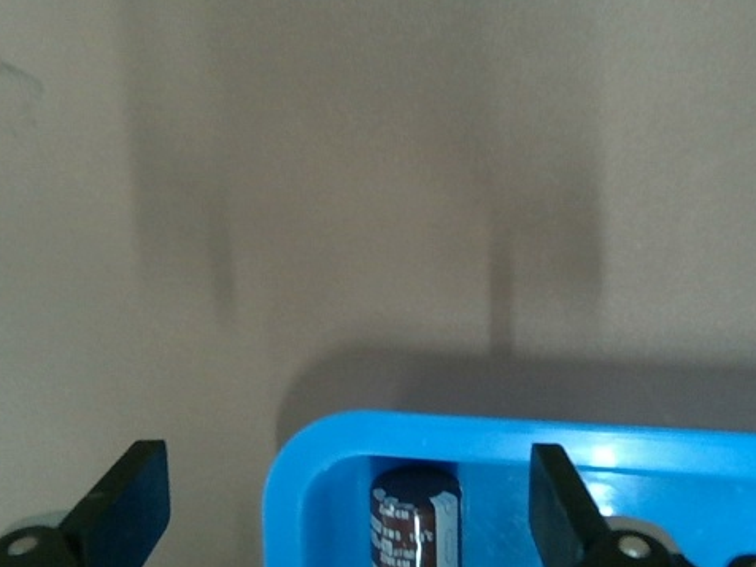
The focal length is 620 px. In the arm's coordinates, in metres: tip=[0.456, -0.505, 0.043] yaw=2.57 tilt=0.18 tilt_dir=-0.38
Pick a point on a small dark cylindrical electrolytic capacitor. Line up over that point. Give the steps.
Small dark cylindrical electrolytic capacitor: pixel (416, 499)
Spot straight below the gripper: (365, 443)
Error right in the image ≈ 0.015 m
Error up in the image ≈ -0.019 m
Image right, in the arm's axes = (cos(yaw), sin(yaw)) = (cos(2.57), sin(2.57)) = (-0.841, 0.541)
Image up, in the arm's axes = (-sin(yaw), cos(yaw)) = (-0.541, -0.841)
Move = error right · image right + error up · image up = 0.015 · (-0.841, 0.541) + (-0.019) · (-0.541, -0.841) = (-0.002, 0.024) m
New position = tip + move = (0.456, -0.505) + (-0.002, 0.024) = (0.454, -0.481) m
Length of the move = √((-0.002)² + 0.024²) = 0.024 m
Already lined up (within 0.02 m)? 0.024 ≥ 0.02, so no
